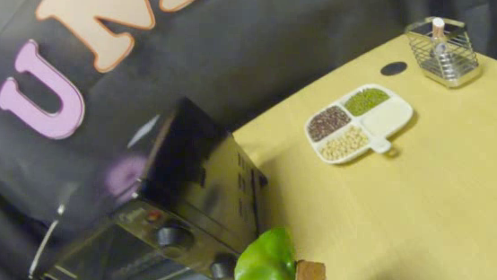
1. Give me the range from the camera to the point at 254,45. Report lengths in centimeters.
The depth is 63.6 centimeters.
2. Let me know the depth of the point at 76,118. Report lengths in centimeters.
Close to 72.8 centimeters.
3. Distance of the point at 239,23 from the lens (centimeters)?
Close to 60.8 centimeters.
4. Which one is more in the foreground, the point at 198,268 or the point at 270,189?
The closer one is the point at 198,268.
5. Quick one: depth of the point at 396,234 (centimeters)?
The depth is 25.1 centimeters.
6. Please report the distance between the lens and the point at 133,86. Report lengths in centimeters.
68.7 centimeters, roughly.
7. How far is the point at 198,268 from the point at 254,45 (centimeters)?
Best guess: 53.8 centimeters.
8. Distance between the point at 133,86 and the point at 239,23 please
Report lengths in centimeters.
Best guess: 30.5 centimeters.
